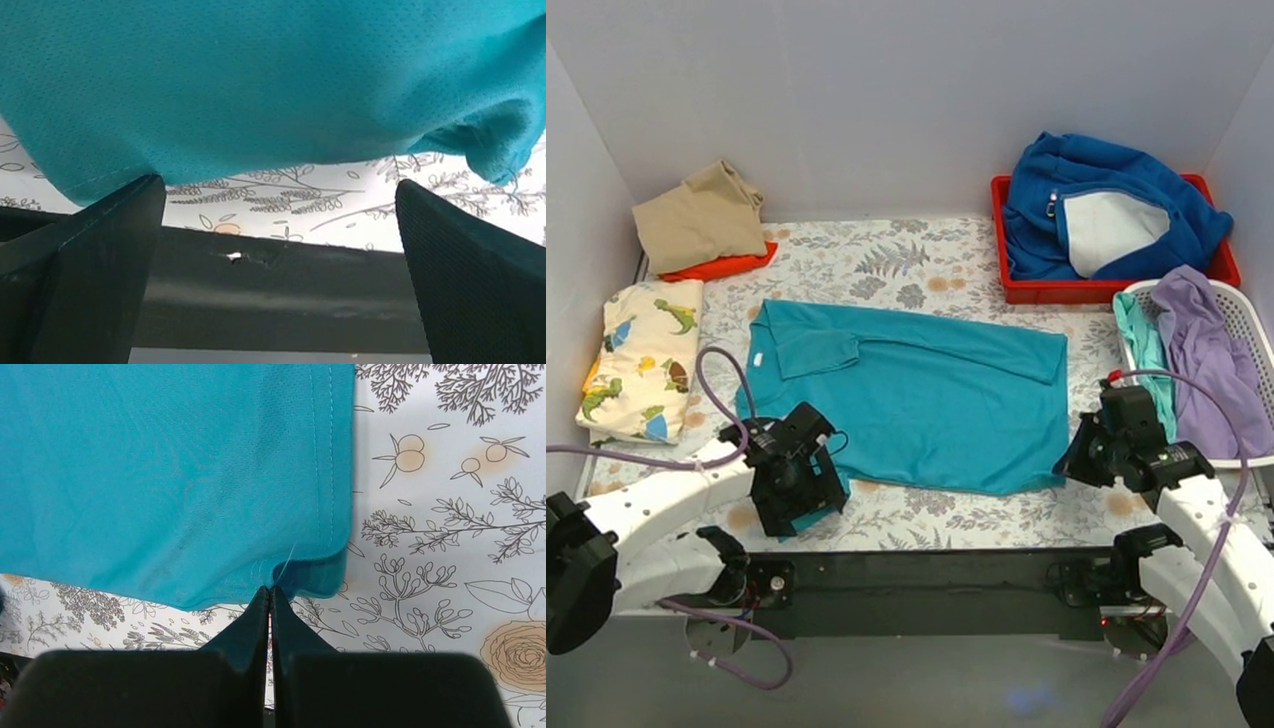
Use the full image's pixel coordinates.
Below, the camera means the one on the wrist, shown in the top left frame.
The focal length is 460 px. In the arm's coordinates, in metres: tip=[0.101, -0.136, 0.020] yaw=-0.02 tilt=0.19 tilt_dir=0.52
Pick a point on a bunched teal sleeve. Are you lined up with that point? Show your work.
Bunched teal sleeve: at (265, 0)
Where the gripper would land: (271, 168)
Gap right in the picture: about -0.001 m
Gap up in the picture: about 0.068 m
Picture right, in the arm's axes = (cos(yaw), sin(yaw)) = (cos(-0.02), sin(-0.02)) = (1.000, -0.020)
Picture up, in the arm's axes = (-sin(yaw), cos(yaw)) = (0.020, 1.000)
Move = gap right * picture right + gap up * picture up = -0.001 * (1.000, -0.020) + 0.068 * (0.020, 1.000) = (0.000, 0.068) m
Target = tip + move = (0.101, -0.136) + (0.000, 0.068) = (0.101, -0.068) m
Distance to move = sqrt(0.000^2 + 0.068^2) = 0.068 m
Lined up (within 0.02 m)? 0.068 >= 0.02, so no
